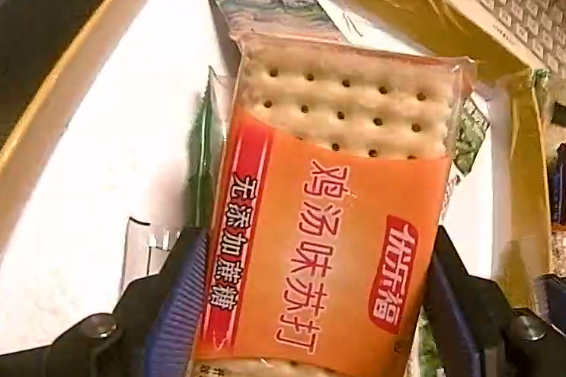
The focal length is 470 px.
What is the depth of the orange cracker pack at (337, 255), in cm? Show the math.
Real size ≈ 5.1 cm
Edges: (210, 230), (426, 273)
Size in the image = √((426 - 210)² + (273 - 230)²) = 220 px
Depth = focal length · real size / size in the image = 470 · 5.1 / 220 = 10.9 cm
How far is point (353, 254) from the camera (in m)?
0.101
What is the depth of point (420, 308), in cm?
10.1
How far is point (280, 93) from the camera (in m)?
0.110
